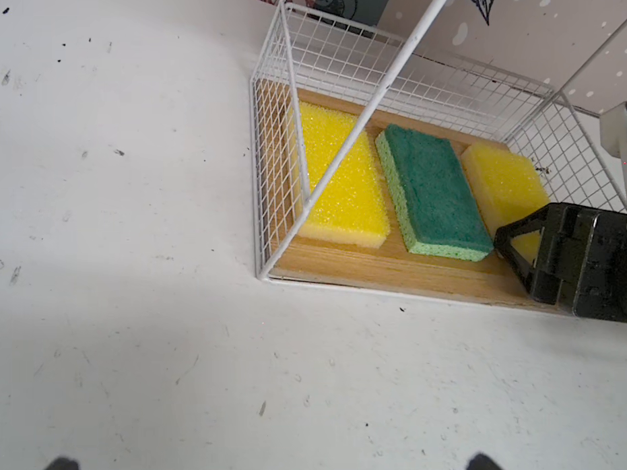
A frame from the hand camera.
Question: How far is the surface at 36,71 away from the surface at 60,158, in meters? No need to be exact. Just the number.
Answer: 0.08

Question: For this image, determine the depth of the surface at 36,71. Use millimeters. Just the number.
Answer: 324

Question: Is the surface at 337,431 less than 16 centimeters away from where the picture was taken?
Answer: no

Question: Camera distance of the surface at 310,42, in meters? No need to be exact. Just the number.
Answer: 0.50

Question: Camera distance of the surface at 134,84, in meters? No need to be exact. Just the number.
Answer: 0.36

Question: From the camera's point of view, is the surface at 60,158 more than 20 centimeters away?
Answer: yes

